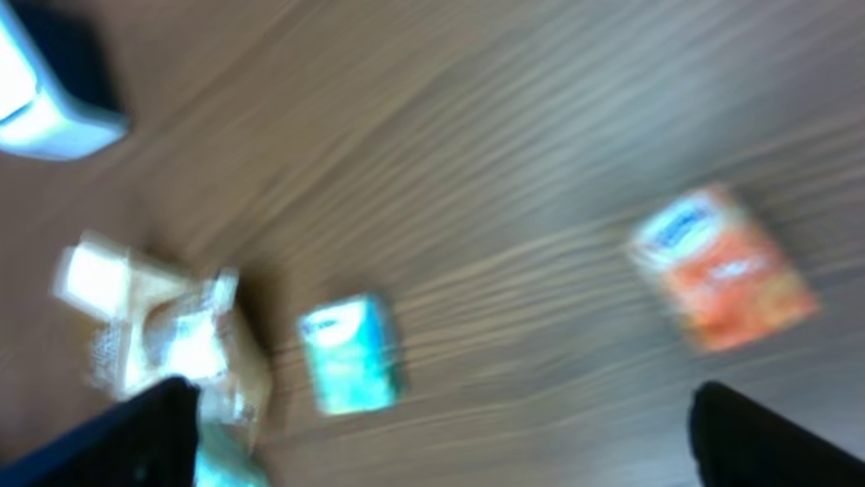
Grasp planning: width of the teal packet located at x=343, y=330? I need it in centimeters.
To fit around the teal packet located at x=343, y=330, the fingers should spread 6.1 centimeters.
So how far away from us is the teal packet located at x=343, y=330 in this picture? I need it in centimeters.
The camera sees the teal packet located at x=343, y=330 at a depth of 33.5 centimeters.
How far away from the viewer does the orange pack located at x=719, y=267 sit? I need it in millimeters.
The range from the camera to the orange pack located at x=719, y=267 is 240 millimeters.
